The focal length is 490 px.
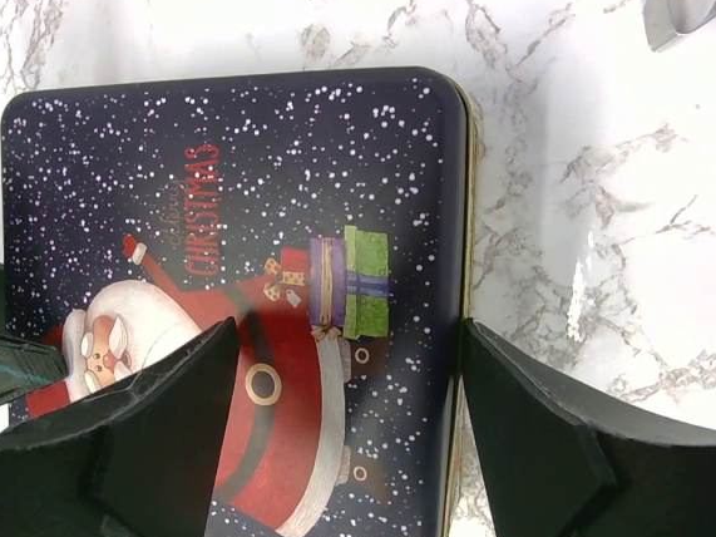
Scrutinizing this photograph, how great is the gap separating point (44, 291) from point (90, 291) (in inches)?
0.87

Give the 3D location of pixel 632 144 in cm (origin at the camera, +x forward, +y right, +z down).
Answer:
(17.0, 9.6, -4.3)

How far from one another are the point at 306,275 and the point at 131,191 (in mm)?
67

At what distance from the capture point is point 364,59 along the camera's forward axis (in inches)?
7.59

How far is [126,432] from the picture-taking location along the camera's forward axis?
0.077 m

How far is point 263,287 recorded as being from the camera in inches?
5.86

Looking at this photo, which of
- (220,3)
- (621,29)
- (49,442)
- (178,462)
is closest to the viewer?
(49,442)

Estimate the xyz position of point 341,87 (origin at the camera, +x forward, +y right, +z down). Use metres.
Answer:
(0.137, -0.005, -0.051)

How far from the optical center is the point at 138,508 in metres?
0.081

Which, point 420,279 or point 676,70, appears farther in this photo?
point 676,70

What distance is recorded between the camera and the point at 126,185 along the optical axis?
0.525 feet

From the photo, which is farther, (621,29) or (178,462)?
(621,29)

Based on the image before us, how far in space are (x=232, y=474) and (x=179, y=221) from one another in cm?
8.5

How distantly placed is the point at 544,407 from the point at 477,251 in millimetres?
112

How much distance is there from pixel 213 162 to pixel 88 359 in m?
0.086

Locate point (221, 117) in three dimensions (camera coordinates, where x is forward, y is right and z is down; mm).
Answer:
(148, -41, -46)

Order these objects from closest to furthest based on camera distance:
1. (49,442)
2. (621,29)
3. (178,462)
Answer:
1. (49,442)
2. (178,462)
3. (621,29)

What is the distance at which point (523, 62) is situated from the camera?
6.94 inches

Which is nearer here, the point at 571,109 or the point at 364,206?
the point at 364,206

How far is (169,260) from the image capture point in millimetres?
158

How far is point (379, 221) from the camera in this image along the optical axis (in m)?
0.138

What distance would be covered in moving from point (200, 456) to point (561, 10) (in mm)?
181

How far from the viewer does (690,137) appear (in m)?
0.165
